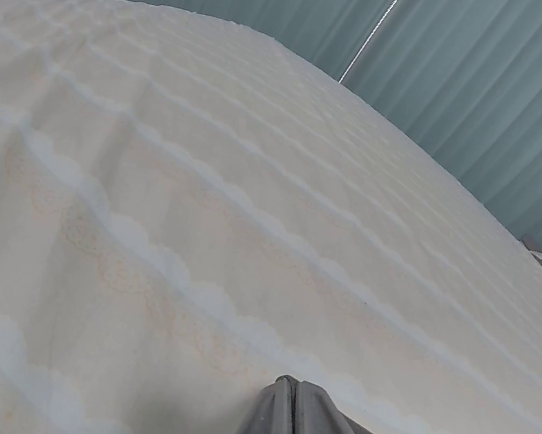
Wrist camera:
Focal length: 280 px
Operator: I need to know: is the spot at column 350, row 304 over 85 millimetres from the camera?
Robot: yes
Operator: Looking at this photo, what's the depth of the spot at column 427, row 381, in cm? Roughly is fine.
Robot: 16 centimetres
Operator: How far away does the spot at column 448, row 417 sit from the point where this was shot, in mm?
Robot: 140 millimetres
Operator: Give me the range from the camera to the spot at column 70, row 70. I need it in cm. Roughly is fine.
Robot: 21 centimetres
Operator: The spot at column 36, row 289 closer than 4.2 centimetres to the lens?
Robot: no
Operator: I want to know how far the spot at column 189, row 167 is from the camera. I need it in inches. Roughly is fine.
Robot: 8 inches
